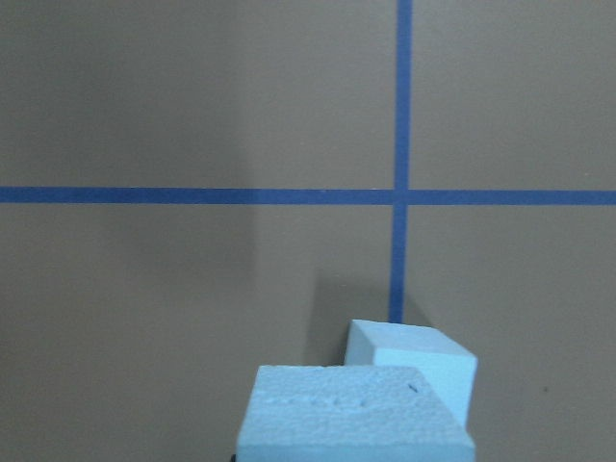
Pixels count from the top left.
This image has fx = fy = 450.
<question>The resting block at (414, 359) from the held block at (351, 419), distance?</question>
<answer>13.1 cm.</answer>
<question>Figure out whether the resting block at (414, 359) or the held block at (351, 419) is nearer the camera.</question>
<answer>The held block.</answer>
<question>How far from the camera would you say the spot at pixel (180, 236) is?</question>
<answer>28.4 cm.</answer>
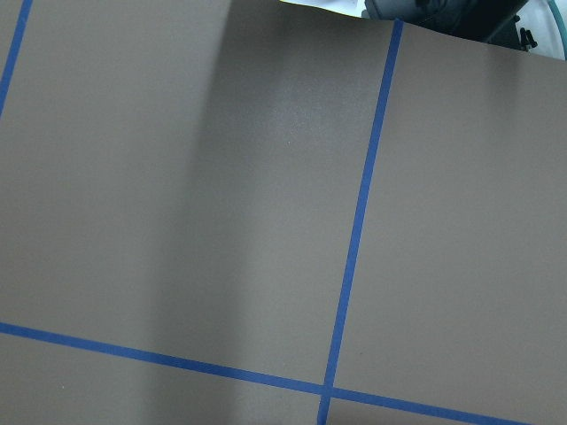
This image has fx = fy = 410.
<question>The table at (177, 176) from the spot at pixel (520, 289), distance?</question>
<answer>38.5 cm.</answer>
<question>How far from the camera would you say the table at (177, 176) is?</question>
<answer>43.4 cm.</answer>
